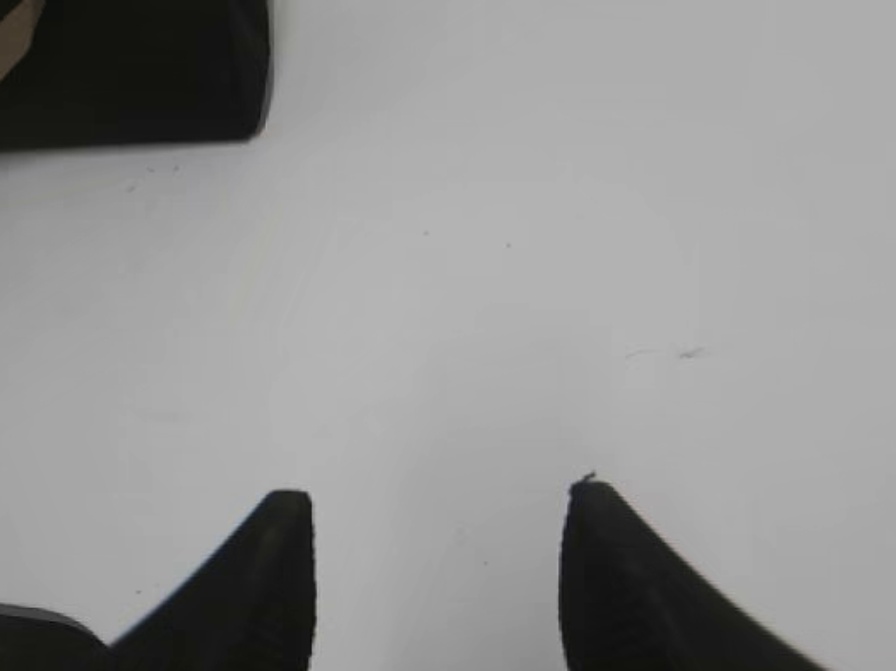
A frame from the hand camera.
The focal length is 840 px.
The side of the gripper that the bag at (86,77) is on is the left.
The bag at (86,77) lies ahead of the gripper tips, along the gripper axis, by 0.356 meters.
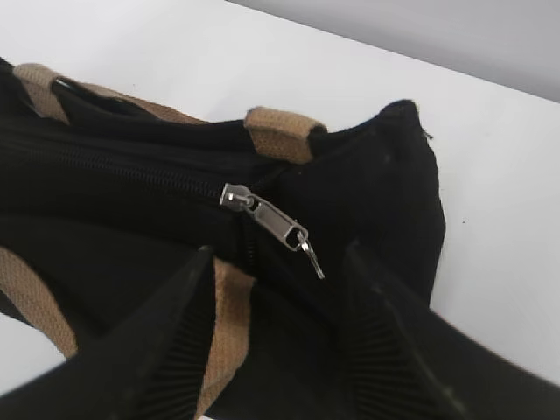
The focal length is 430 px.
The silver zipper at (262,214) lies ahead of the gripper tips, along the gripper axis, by 0.020 meters.
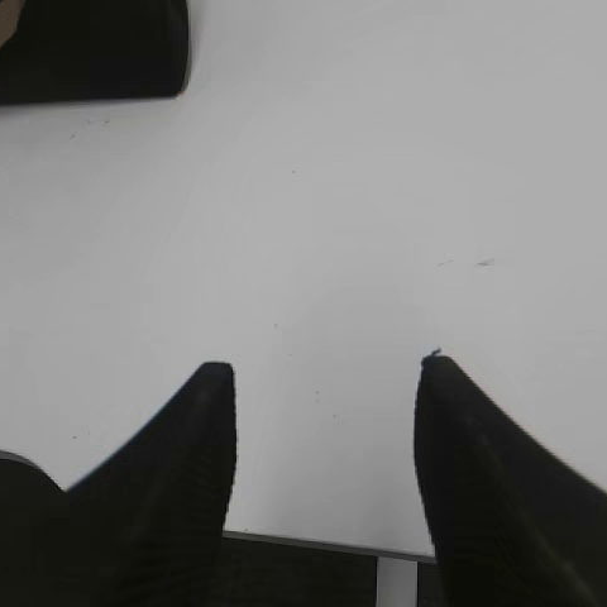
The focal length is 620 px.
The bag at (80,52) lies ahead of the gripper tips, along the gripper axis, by 0.352 meters.
